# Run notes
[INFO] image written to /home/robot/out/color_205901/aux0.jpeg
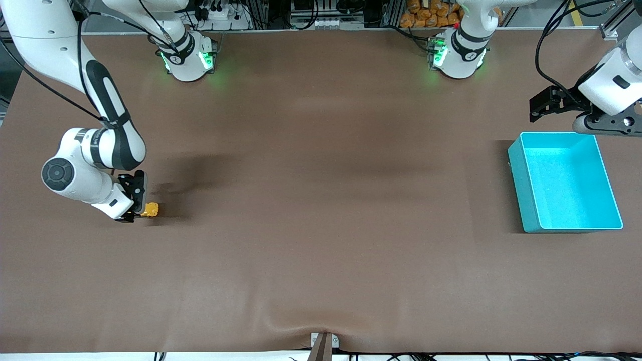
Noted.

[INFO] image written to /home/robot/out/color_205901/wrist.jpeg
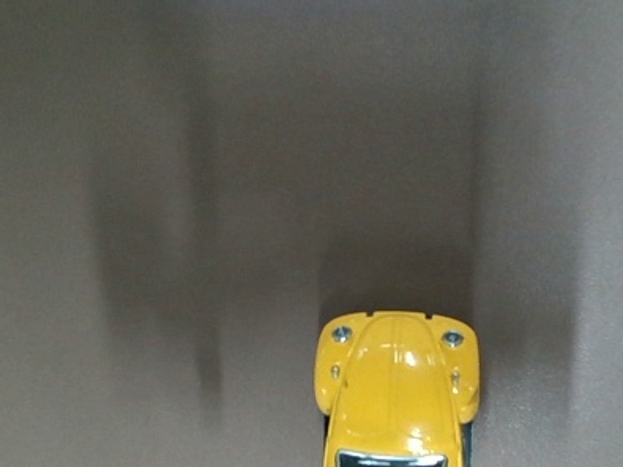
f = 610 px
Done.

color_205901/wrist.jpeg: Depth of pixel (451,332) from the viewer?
About 15.9 cm.
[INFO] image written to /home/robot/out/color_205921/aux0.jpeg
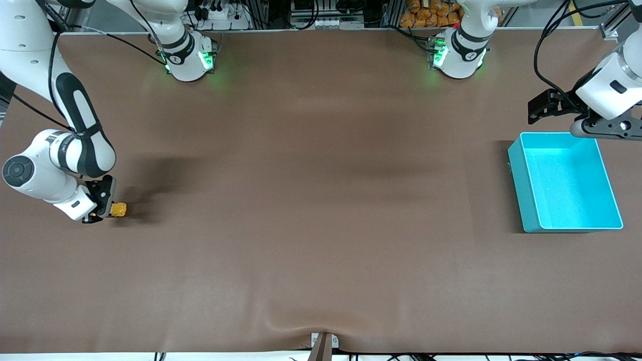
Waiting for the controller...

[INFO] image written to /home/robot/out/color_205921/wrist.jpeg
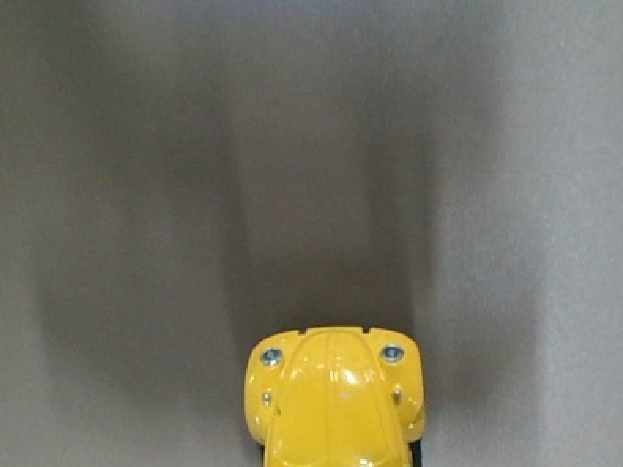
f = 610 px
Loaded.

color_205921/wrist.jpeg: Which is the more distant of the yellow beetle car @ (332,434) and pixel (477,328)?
Pixel (477,328).
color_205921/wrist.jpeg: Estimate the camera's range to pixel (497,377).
About 16.3 cm.
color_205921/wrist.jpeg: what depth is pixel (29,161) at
About 17.0 cm.
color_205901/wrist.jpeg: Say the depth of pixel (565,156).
About 16.7 cm.
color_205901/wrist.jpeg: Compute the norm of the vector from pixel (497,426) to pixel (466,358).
About 4.0 cm.
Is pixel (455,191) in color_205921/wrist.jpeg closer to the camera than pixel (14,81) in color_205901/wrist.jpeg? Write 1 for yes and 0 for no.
1
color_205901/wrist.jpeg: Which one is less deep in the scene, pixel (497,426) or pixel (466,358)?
Pixel (466,358).
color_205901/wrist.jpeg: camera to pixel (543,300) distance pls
About 17.3 cm.
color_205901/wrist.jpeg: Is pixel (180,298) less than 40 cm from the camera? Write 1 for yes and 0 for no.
1
